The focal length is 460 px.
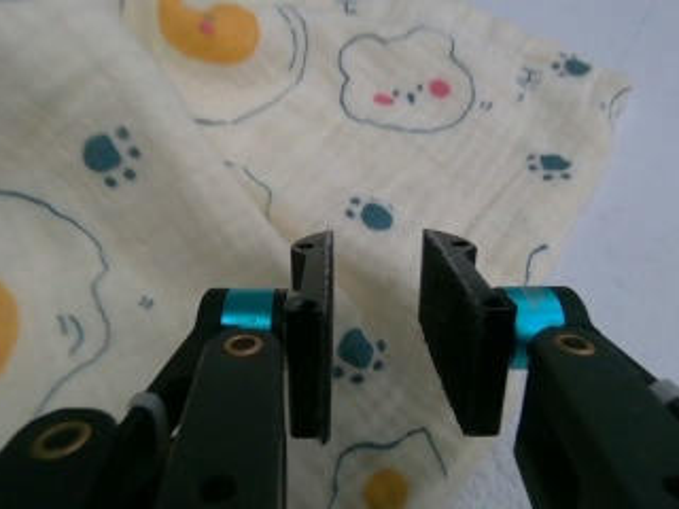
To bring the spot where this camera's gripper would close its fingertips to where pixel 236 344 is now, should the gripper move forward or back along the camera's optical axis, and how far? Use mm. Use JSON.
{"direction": "back", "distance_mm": 44}

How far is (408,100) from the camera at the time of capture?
0.605ft

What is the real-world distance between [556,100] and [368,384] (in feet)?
0.521

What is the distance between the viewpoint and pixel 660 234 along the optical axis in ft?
0.544

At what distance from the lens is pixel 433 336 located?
98 mm

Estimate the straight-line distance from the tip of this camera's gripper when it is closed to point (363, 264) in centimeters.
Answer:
2.2

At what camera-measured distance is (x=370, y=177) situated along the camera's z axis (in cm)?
16.0

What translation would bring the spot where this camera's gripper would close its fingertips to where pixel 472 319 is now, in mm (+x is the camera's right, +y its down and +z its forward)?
(16, 4, -35)

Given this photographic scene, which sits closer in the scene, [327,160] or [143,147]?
[143,147]

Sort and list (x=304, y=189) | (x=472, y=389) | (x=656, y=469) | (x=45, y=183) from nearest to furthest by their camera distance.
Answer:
(x=656, y=469) < (x=472, y=389) < (x=45, y=183) < (x=304, y=189)

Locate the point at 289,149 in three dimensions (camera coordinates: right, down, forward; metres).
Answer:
(-0.018, -0.037, 0.162)

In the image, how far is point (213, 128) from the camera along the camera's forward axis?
0.532 feet

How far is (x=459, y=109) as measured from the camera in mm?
186

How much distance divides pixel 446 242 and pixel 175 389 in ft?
0.203

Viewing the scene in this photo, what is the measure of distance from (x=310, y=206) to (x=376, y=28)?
0.107 m

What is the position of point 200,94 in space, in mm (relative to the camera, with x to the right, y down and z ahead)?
(-52, -60, 170)

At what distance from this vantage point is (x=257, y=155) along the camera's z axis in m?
0.158

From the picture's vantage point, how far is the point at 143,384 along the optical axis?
95mm

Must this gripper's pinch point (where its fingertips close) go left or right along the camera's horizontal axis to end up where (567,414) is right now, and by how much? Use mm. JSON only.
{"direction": "right", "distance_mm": 22}

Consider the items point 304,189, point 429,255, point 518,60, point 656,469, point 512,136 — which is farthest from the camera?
point 518,60

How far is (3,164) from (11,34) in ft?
0.121

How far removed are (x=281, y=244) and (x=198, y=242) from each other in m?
0.021

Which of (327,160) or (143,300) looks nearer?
(143,300)

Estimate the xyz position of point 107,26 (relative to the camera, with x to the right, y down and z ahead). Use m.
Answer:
(-0.075, -0.073, 0.145)

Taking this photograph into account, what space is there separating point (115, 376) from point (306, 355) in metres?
0.048

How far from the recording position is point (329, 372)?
0.079 m

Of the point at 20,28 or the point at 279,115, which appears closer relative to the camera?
the point at 20,28
